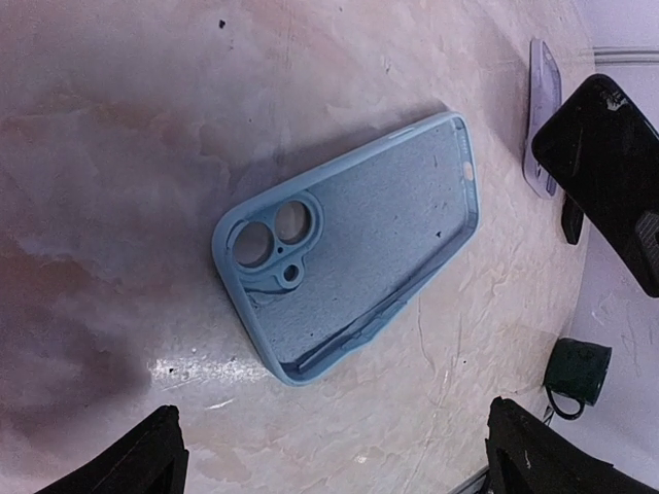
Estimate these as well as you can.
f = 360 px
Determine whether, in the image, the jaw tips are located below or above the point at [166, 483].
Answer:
The jaw tips appear above the point at [166, 483] in the image.
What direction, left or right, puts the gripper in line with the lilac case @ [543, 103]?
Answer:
Should be right.
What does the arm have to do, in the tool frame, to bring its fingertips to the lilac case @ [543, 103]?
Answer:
Move 7.9 in to the right, 3.3 in up and 9.9 in forward.
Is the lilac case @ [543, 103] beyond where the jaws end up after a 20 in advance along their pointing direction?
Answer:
No.
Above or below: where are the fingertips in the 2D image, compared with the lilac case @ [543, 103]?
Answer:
In the 2D image, the fingertips are below the lilac case @ [543, 103].
